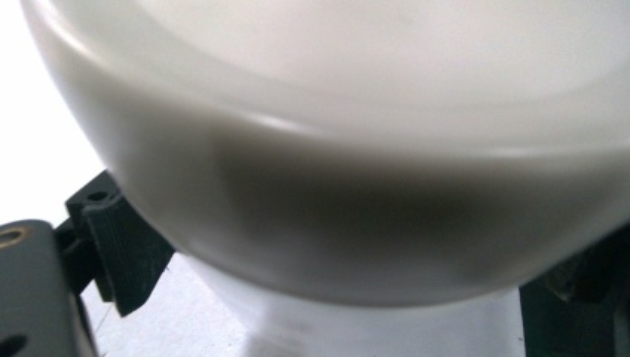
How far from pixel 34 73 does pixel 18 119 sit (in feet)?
0.151

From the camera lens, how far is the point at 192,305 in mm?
159

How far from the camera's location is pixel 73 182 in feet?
0.623

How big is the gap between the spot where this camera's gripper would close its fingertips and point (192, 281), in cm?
10.6

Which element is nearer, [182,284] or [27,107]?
[182,284]

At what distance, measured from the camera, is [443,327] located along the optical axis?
0.163 meters

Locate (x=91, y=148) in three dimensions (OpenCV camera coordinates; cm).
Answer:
(-14.4, -2.0, 20.6)

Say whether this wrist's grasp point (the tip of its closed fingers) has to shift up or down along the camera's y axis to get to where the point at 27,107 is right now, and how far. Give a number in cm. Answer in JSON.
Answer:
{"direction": "up", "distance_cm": 4.3}

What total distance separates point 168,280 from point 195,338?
3.3 cm

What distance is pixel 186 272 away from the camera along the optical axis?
0.550 ft

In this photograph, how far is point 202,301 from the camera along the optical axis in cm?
16.1

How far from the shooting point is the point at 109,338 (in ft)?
0.488

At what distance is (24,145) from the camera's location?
20.2cm

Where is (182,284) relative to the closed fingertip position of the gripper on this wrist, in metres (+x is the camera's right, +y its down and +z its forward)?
(-0.073, 0.059, 0.056)

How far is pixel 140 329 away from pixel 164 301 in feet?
0.050

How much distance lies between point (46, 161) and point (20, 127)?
3.7 cm

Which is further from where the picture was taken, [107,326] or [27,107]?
[27,107]

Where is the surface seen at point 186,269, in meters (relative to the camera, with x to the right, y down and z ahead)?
(-0.067, 0.048, 0.169)

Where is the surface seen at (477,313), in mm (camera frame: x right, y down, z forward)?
(85, 70, 168)

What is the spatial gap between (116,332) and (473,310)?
178 millimetres

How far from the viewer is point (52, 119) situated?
0.213 metres

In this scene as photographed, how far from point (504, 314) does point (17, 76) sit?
352 mm

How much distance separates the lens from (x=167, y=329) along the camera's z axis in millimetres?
153
